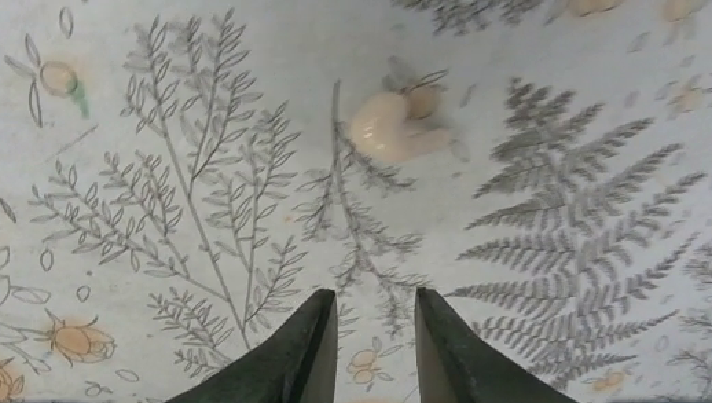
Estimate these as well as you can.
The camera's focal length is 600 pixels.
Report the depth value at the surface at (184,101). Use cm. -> 15.8 centimetres.
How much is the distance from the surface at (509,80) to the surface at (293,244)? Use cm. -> 8.2 centimetres.
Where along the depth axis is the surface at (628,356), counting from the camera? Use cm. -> 26.0 centimetres.
